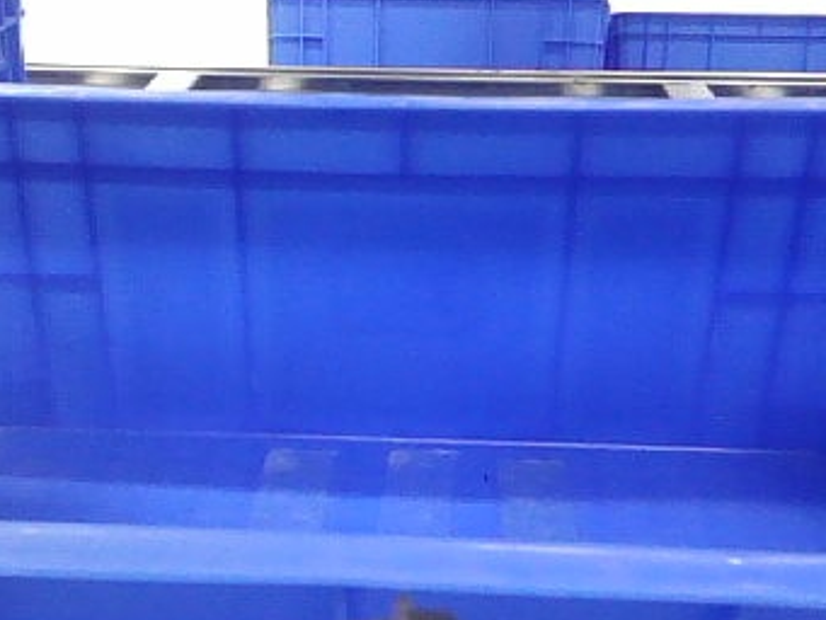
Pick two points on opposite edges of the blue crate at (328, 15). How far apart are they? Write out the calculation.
Physical span ≈ 42.4 cm
Opposite edges: (269, 16), (606, 22)
Span in pixels = √((606 - 269)² + (22 - 16)²) = 337 px
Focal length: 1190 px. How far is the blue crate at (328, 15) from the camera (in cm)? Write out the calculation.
Distance from the camera = focal length · physical span / span in pixels = 1190 · 42.4 / 337 = 149.7 cm
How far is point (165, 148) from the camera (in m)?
0.494
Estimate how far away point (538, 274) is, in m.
0.509
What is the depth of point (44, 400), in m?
0.554
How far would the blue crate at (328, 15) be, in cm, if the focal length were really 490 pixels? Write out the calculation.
Distance from the camera = focal length · physical span / span in pixels = 490 · 42.4 / 337 = 61.6 cm
